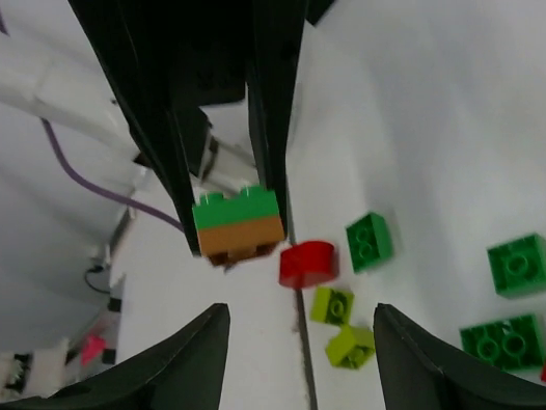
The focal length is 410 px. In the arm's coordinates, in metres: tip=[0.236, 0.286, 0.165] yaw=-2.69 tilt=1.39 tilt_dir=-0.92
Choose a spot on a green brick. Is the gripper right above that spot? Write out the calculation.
Green brick: at (523, 269)
Going straight down, the gripper lands at: (510, 368)
Gap right in the image: about 0.029 m
Gap up in the image: about 0.053 m
Image right, in the arm's axes = (cos(yaw), sin(yaw)) = (cos(-2.69), sin(-2.69)) = (-0.900, -0.436)
Image up, in the arm's axes = (-sin(yaw), cos(yaw)) = (0.436, -0.900)
Move = gap right * image right + gap up * image up = 0.029 * (-0.900, -0.436) + 0.053 * (0.436, -0.900) = (-0.003, -0.060) m
New position = tip + move = (0.236, 0.286) + (-0.003, -0.060) = (0.233, 0.226) m
Length of the move = sqrt((-0.003)^2 + (-0.060)^2) = 0.060 m
Lined up (within 0.02 m)? 0.060 >= 0.02, so no
